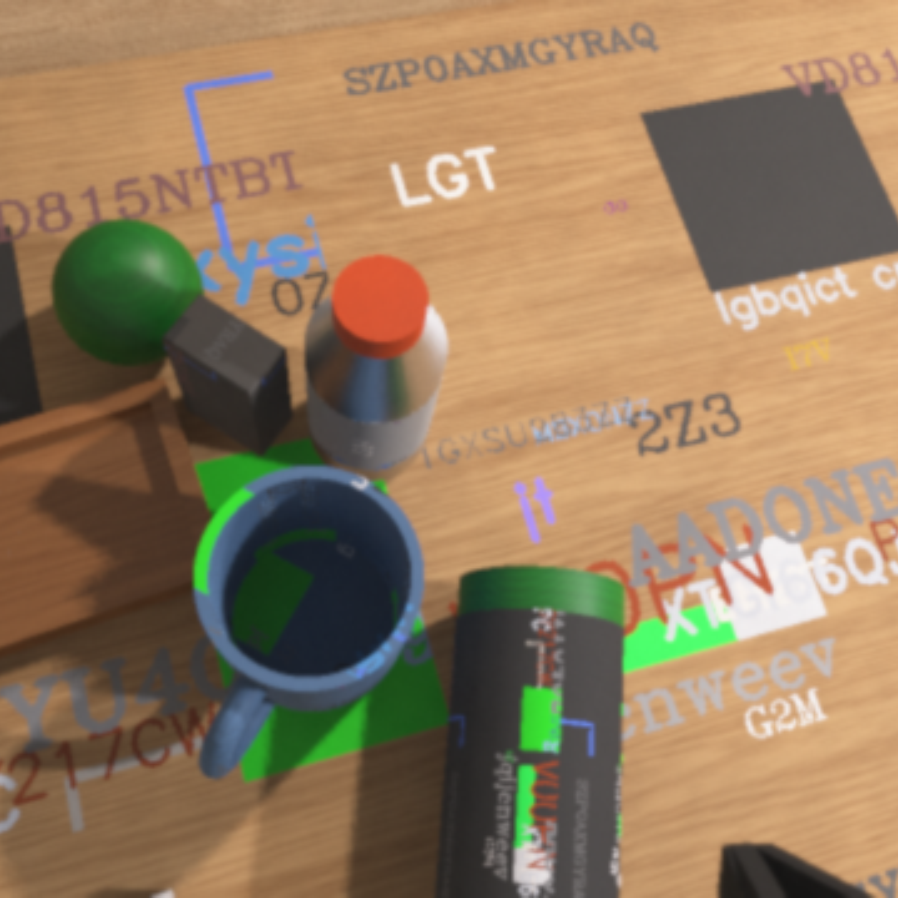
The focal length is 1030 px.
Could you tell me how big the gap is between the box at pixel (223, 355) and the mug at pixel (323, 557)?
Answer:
Approx. 33 millimetres.
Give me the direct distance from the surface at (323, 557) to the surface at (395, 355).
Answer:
Approx. 106 millimetres.
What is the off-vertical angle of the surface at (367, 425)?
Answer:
Approx. 0°.
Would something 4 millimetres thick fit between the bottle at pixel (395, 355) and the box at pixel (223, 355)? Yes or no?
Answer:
Yes.
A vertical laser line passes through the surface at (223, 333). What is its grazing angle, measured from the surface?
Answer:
Approx. 90°.
